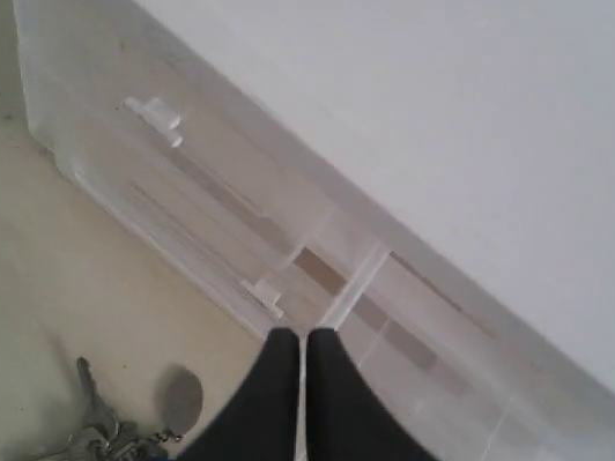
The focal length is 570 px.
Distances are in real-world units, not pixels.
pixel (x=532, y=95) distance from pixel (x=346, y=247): 107 mm
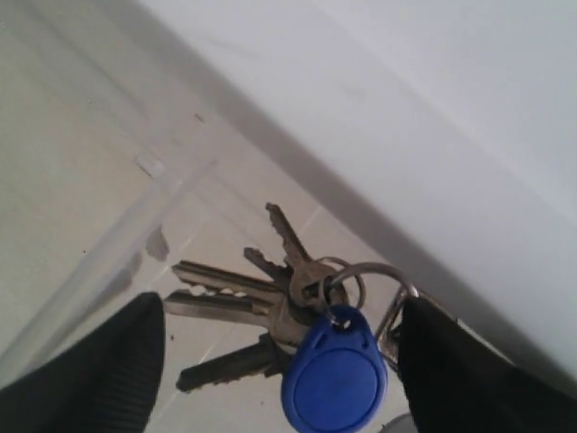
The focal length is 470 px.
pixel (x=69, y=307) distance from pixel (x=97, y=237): 43 mm
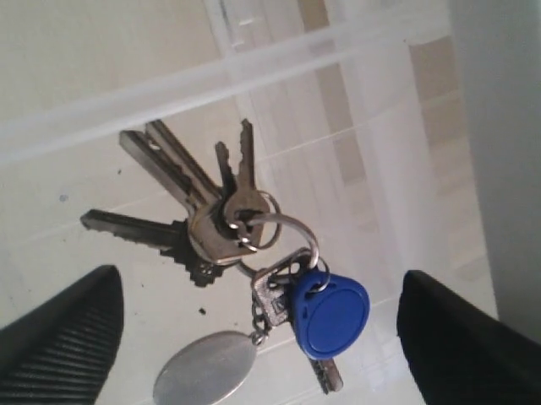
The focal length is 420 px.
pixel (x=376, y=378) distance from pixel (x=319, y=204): 172 mm
